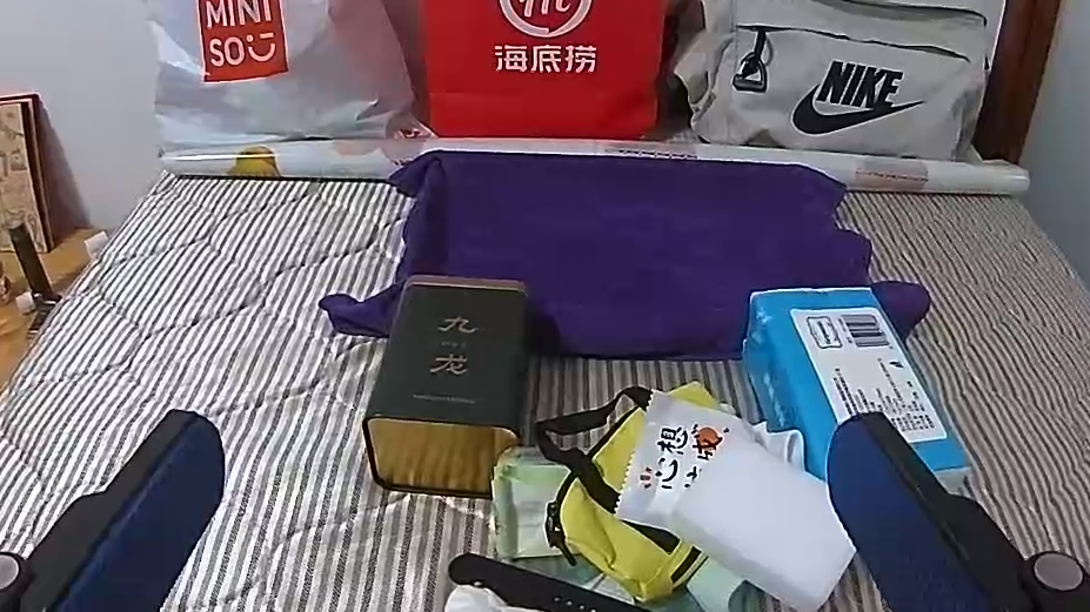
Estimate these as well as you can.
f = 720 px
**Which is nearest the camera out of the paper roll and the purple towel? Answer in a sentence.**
Of the two, the paper roll and the purple towel, the one nearest the camera is the purple towel.

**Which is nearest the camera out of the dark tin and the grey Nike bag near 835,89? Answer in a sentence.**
Of the two, the dark tin and the grey Nike bag near 835,89, the one nearest the camera is the dark tin.

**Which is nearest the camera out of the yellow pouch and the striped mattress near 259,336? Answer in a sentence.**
Of the two, the yellow pouch and the striped mattress, the one nearest the camera is the yellow pouch.

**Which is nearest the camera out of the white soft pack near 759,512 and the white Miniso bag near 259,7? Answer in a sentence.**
Of the two, the white soft pack near 759,512 and the white Miniso bag near 259,7, the one nearest the camera is the white soft pack.

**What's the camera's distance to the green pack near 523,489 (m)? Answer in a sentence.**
Measured from the camera, the green pack near 523,489 is 0.329 m away.

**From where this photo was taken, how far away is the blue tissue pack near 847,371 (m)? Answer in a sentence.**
The distance from the camera to the blue tissue pack near 847,371 comes out to 0.374 m.

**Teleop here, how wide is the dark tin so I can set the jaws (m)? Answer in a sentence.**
In reality, the dark tin is 0.081 m wide.

